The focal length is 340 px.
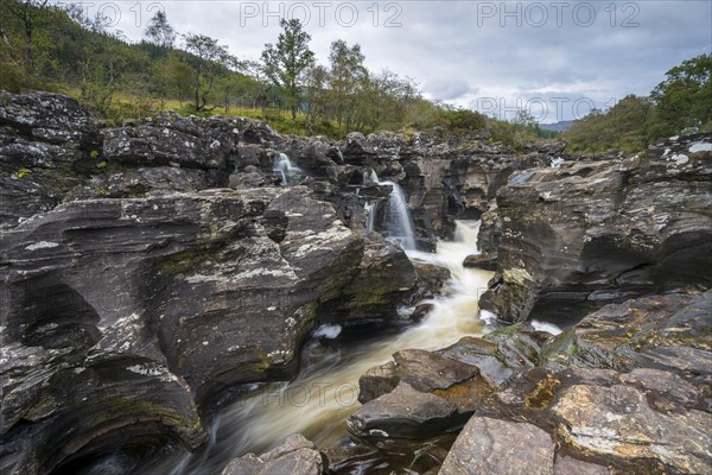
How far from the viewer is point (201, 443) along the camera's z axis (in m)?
7.43

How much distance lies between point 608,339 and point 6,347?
10.4 meters

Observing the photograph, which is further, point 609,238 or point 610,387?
point 609,238

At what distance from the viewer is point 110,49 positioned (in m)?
37.1

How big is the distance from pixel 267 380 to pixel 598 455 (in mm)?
7435

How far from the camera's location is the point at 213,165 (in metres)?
17.0

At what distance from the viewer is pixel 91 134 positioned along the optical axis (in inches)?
552

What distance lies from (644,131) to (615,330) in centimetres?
6308

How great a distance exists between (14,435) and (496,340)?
996 centimetres

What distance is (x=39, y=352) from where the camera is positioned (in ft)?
20.0

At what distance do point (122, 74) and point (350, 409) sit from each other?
1718 inches

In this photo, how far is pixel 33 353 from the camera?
6012mm

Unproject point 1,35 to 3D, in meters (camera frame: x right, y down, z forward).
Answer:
(-24.24, -13.85, 23.31)

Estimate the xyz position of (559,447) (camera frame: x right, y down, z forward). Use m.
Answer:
(2.13, 2.19, 3.56)

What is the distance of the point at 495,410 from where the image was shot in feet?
13.7

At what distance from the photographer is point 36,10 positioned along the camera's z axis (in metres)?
25.2

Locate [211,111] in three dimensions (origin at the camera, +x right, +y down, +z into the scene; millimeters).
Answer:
(-21693, -19015, 51250)

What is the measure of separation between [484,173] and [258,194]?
27.9m

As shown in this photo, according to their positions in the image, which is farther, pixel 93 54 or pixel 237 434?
pixel 93 54

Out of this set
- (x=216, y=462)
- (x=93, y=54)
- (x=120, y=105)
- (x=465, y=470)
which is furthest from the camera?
(x=93, y=54)

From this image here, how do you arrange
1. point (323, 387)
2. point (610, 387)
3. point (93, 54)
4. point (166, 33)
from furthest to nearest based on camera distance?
point (166, 33), point (93, 54), point (323, 387), point (610, 387)

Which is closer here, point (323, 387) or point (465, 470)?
point (465, 470)

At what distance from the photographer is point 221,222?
818cm
